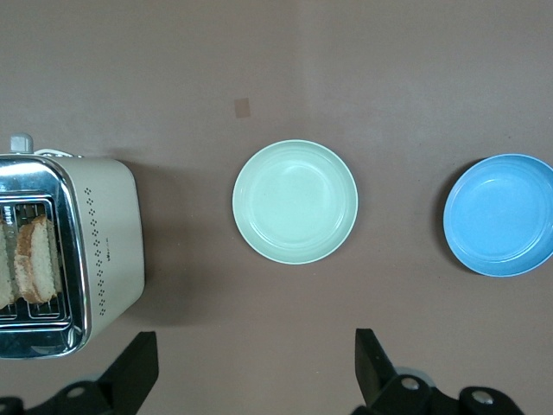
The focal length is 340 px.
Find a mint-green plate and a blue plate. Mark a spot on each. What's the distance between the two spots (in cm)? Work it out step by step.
Mint-green plate: pixel (295, 202), depth ≈ 55.2 cm
Blue plate: pixel (499, 214), depth ≈ 54.2 cm
Difference in the image plane ≈ 33.4 cm
Depth difference = 55.2 − 54.2 = 1.0 cm
Total distance = √(difference in the image plane² + depth difference²) = √(33.4² + 1.0²) = 33.4 cm
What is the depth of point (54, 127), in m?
0.551
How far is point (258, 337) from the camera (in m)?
0.592
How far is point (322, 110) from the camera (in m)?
0.536
